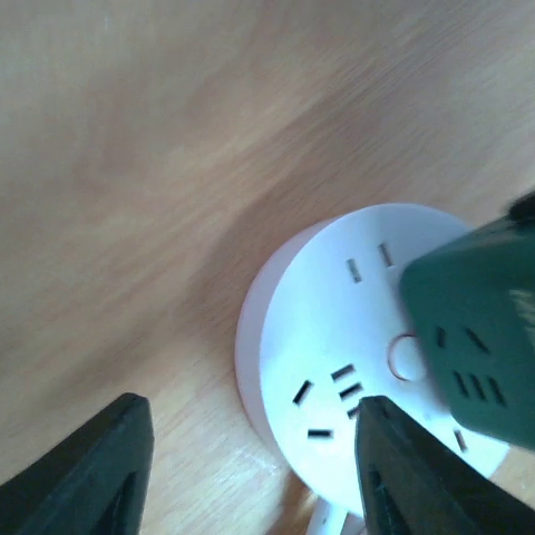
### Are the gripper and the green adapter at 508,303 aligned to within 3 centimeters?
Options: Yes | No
No

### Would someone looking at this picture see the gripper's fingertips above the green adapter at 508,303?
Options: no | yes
no

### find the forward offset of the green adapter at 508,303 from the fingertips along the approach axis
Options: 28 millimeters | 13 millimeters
13 millimeters

